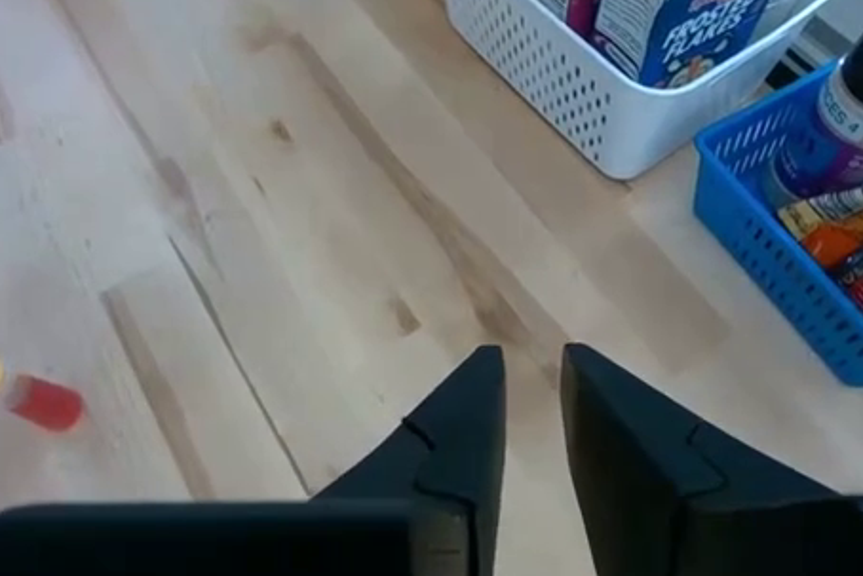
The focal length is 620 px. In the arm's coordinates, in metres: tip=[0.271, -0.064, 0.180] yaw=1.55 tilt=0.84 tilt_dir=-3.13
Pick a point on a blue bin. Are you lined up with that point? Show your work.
Blue bin: pixel (742, 141)
Going straight down, the gripper lands at: (524, 510)
Offset right in the picture ≈ 0.117 m
Offset up in the picture ≈ 0.177 m
Picture right, in the arm's axes = (cos(yaw), sin(yaw)) = (cos(1.55), sin(1.55)) = (0.021, 1.000)
Picture up, in the arm's axes = (-sin(yaw), cos(yaw)) = (-1.000, 0.021)
Move = offset right × picture right + offset up × picture up = 0.117 × (0.021, 1.000) + 0.177 × (-1.000, 0.021) = (-0.175, 0.121) m
Goal = tip + move = (0.271, -0.064) + (-0.175, 0.121) = (0.096, 0.057) m
Length of the move = √((-0.175)² + 0.121²) = 0.213 m
Lined up (within 0.02 m)? 0.213 ≥ 0.02, so no
